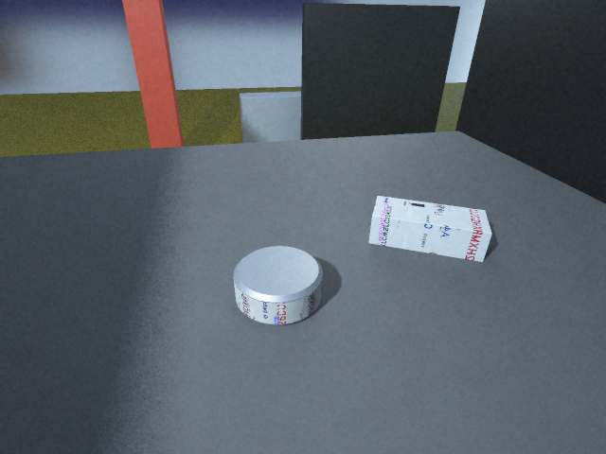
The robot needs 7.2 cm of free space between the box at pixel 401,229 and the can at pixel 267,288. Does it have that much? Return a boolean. True
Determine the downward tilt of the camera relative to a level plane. 31 deg.
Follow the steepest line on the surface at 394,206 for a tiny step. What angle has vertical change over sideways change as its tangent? 0 deg.
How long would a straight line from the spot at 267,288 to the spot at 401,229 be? 18.9 cm.
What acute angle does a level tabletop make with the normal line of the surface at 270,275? 90 deg.
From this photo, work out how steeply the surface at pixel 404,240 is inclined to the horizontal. 90 deg.
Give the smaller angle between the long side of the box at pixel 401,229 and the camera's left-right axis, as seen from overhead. 16 deg.
